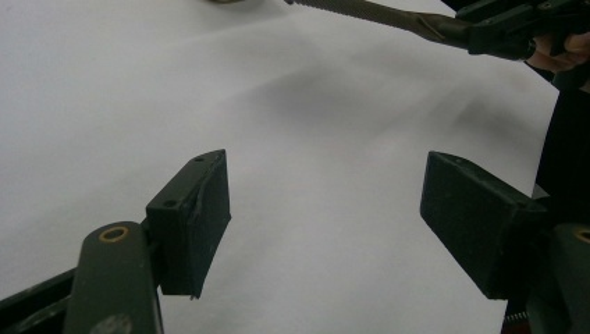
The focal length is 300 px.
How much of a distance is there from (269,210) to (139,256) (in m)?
0.12

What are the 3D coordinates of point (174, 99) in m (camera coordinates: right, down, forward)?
(-0.077, -0.044, 0.194)

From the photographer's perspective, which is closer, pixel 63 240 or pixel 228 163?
pixel 63 240

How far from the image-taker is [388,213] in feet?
0.68

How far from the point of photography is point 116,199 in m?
0.15

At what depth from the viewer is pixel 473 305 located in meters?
0.19

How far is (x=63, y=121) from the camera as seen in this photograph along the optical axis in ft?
0.52

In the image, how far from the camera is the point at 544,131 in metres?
0.37

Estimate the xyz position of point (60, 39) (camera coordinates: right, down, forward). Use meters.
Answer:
(-0.146, -0.079, 0.186)

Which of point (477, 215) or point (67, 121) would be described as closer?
point (477, 215)

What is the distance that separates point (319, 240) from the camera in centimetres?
17.7

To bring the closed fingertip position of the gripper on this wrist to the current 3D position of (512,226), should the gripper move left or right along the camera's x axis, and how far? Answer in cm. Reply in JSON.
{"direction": "right", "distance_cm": 4.0}

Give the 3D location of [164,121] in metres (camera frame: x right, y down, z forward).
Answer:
(-0.079, -0.027, 0.182)

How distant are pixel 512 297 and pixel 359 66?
260 millimetres

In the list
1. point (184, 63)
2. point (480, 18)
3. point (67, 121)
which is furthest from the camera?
point (480, 18)

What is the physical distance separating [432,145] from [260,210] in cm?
17.7

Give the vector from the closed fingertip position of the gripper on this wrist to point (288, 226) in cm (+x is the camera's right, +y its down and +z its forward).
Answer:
(-1.4, 3.2, 6.3)

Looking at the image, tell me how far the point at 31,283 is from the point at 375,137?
0.22 metres

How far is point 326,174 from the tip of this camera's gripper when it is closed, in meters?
0.10

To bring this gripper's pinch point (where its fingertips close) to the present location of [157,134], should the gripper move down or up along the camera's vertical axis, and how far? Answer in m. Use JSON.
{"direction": "up", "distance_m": 0.021}

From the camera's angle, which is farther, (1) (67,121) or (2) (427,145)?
(2) (427,145)

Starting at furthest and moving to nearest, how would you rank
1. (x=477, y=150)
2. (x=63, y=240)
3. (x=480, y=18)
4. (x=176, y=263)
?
(x=477, y=150) → (x=480, y=18) → (x=63, y=240) → (x=176, y=263)

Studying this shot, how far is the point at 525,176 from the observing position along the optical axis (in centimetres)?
30.0

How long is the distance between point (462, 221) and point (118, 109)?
182 millimetres

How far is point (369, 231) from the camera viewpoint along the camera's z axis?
0.635 feet

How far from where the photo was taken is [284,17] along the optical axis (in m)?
0.30

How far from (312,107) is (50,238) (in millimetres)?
179
